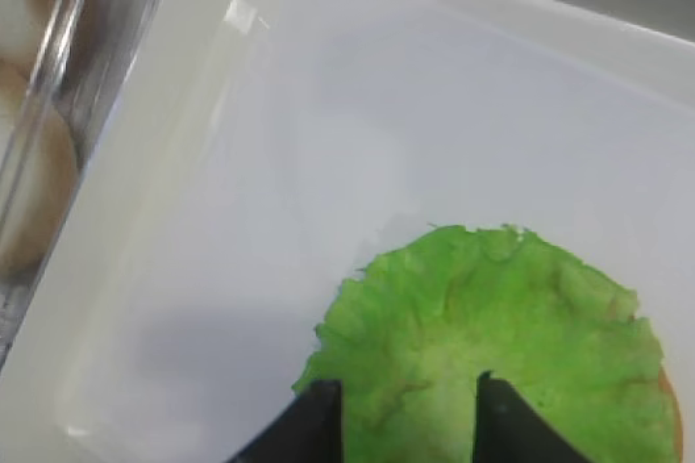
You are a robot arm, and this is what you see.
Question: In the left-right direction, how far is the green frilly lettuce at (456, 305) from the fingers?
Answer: Right: 1.6 cm

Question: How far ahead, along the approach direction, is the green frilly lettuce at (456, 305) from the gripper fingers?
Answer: Approximately 8.1 cm

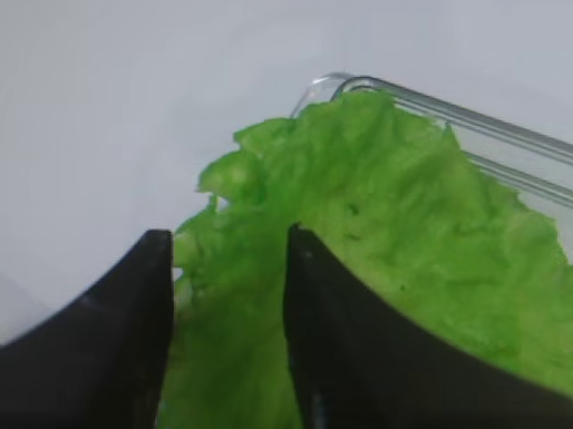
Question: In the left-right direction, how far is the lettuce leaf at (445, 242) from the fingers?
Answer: Right: 6.4 cm

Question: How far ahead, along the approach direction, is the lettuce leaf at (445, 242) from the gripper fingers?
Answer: Approximately 3.6 cm

